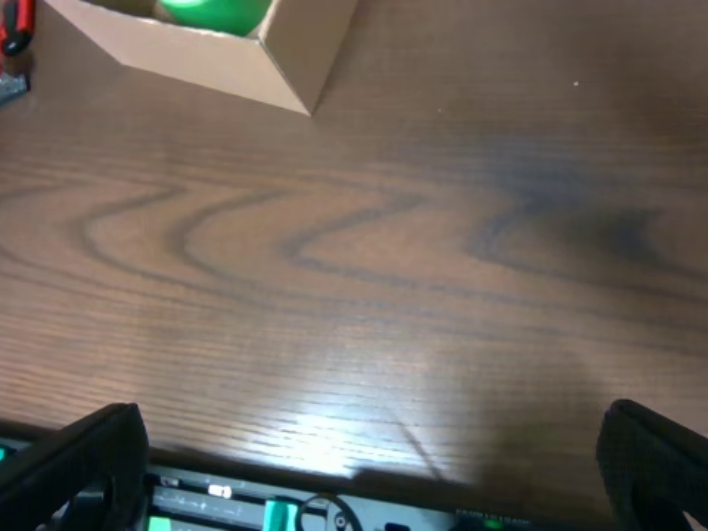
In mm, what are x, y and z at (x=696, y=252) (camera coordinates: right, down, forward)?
(220, -8, 298)

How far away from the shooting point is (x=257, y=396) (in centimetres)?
34.8

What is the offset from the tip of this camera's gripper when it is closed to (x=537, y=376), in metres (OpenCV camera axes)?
(0.117, 0.038, 0.212)

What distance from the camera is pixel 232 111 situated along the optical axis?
0.395 metres

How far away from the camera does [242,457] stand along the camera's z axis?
0.343 meters

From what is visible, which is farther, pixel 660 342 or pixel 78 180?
pixel 78 180

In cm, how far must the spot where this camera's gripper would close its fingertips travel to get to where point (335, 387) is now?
24.7

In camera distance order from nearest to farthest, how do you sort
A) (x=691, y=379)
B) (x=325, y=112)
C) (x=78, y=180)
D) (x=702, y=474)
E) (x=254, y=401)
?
(x=702, y=474) → (x=691, y=379) → (x=254, y=401) → (x=325, y=112) → (x=78, y=180)

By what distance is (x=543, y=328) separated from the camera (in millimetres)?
311

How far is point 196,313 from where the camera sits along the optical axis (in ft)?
1.217

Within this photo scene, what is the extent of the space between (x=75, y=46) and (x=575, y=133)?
0.442 m

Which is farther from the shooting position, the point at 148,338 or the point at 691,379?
the point at 148,338

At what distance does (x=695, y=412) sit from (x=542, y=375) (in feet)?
0.298

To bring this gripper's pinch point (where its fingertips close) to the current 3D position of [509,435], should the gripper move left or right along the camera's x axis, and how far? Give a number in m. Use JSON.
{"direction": "right", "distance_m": 0.098}

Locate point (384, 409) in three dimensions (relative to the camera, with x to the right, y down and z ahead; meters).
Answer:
(0.021, 0.098, 0.326)

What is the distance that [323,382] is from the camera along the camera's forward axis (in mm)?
339

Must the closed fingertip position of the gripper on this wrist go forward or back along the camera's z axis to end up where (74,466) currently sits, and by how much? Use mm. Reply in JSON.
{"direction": "back", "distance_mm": 19}

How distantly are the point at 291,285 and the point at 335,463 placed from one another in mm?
129

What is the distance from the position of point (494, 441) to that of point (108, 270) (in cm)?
32.4

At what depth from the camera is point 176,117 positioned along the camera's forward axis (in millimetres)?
406

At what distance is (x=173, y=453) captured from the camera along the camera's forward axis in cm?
35.6

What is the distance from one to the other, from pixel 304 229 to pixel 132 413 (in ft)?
0.899

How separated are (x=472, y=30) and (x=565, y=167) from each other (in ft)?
0.423

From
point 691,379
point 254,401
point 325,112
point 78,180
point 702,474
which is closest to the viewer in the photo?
point 702,474

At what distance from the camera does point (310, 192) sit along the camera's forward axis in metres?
0.367

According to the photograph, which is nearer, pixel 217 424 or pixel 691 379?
pixel 691 379

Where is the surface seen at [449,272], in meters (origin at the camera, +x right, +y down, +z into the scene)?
(0.067, 0.005, 0.332)
